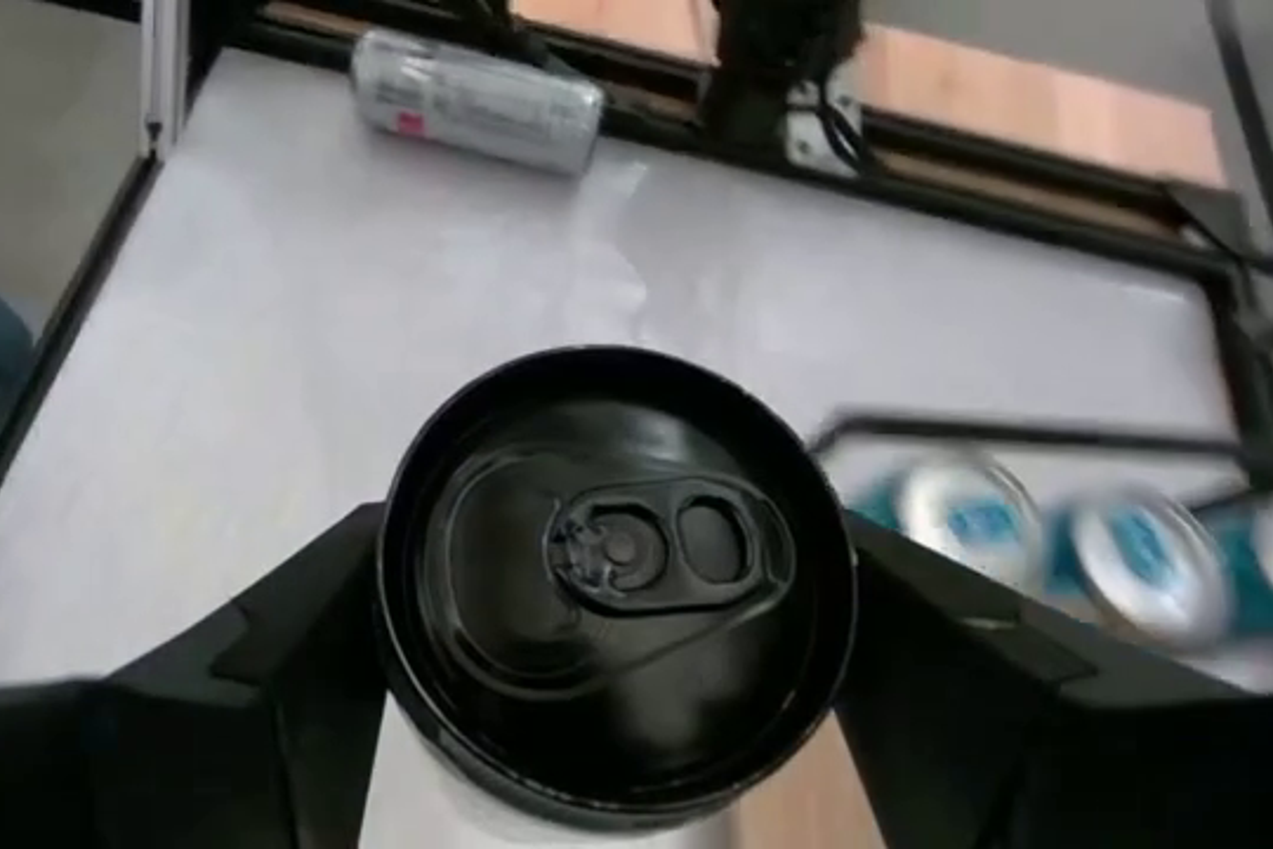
nearer the camera, the can at 1137,562 or the canned beverage at 442,93:
The can
the canned beverage at 442,93 measured length:
15cm
grip width for the canned beverage at 442,93:
6cm
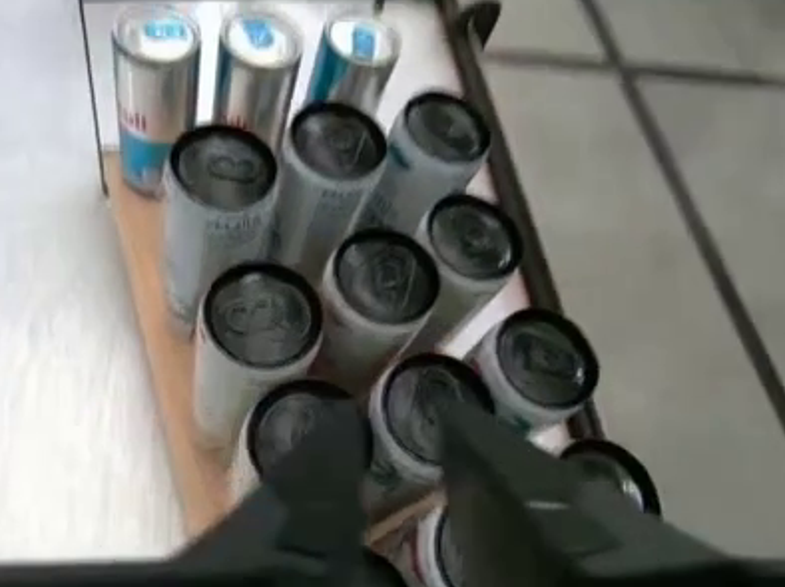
nearer the camera, the can at 261,42 or the white canned beverage at 256,343:
The white canned beverage
grip width for the white canned beverage at 256,343:
4cm
